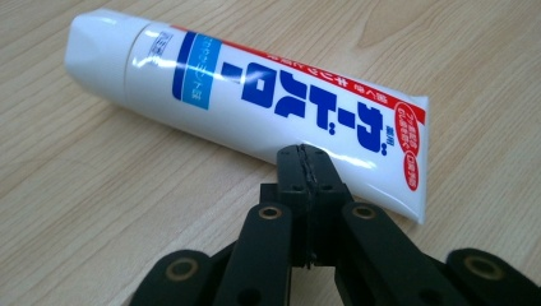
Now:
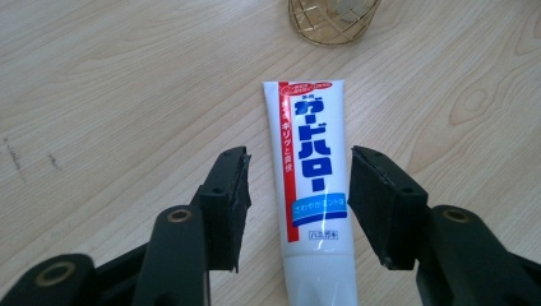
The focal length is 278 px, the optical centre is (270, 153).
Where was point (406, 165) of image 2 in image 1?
[357, 39]
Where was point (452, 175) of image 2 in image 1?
[415, 48]
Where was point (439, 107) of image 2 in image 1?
out of view
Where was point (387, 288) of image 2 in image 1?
hidden
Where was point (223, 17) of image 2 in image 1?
out of view
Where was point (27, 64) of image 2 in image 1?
out of view
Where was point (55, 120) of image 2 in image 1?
out of view
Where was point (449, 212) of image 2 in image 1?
on the gripper
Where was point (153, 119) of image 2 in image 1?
out of view
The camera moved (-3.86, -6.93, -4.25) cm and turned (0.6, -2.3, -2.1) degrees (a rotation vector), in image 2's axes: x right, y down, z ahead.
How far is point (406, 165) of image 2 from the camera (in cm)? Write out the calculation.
Same point in image 1: (357, 39)
Lens distortion: small
Corrected for the turn = (357, 39) rotated by (-0.6, 2.3, 2.1) degrees = (373, 44)
Parallax in y = 44 - 165 = -121 px
Pixels from centre = 44 - 153 = -109 px
Depth = (focal length * move down - pixels from centre * move ahead) / parallax = (278 * (-6.93) - (-109) * (-4.25)) / (-121) = (-1926.54 - 463.25) / (-121) = -2389.79 / (-121) = 19.8 cm
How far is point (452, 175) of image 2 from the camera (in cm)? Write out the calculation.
Same point in image 1: (415, 48)
Lens distortion: small
Corrected for the turn = (415, 48) rotated by (-0.6, 2.3, 2.1) degrees = (433, 55)
Parallax in y = 55 - 175 = -120 px
Pixels from centre = 55 - 153 = -98 px
Depth = (focal length * move down - pixels from centre * move ahead) / parallax = (278 * (-6.93) - (-98) * (-4.25)) / (-120) = (-1926.54 - 416.5) / (-120) = -2343.04 / (-120) = 19.5 cm
